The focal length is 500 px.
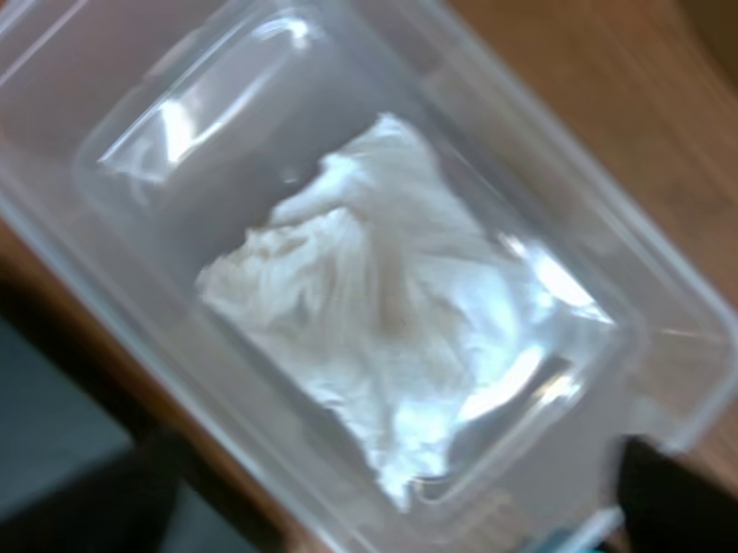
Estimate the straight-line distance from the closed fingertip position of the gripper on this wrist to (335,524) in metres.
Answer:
0.15

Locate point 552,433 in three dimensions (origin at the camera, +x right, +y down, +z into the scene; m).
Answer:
(0.104, 0.089, 0.274)

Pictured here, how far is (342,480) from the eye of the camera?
0.965ft

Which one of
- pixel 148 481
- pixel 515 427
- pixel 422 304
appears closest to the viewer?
pixel 148 481

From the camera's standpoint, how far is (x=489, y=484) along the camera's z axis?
0.30 meters

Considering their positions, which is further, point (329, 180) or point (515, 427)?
point (515, 427)

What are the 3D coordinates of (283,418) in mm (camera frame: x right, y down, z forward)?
(-51, 86, 306)

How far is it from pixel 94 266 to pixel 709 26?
1.213ft

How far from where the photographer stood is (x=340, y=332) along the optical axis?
26.4 centimetres

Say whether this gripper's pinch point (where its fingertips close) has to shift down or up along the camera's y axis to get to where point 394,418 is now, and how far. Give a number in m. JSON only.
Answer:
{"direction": "down", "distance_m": 0.038}

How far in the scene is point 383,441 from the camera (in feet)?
0.84

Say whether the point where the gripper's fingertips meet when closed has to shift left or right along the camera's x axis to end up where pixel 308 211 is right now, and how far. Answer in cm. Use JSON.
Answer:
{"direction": "left", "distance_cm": 3.8}

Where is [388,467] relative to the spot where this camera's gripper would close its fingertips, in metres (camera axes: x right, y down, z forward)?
(0.005, 0.068, 0.171)

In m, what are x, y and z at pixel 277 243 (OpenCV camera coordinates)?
(-0.049, -0.018, 0.275)

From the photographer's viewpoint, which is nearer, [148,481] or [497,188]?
[148,481]

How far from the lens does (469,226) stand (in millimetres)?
261

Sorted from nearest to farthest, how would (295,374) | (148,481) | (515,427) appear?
(148,481) → (295,374) → (515,427)

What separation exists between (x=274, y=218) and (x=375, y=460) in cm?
14.2

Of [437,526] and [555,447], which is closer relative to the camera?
[555,447]

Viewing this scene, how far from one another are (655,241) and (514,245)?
0.10 meters

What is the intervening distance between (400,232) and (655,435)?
149 millimetres

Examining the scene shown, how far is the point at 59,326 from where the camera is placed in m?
0.31

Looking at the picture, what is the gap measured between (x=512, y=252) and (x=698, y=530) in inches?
9.24

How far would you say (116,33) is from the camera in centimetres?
24.7

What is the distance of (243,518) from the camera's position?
30.7 cm

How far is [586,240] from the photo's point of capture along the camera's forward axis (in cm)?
28.2

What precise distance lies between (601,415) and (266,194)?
225mm
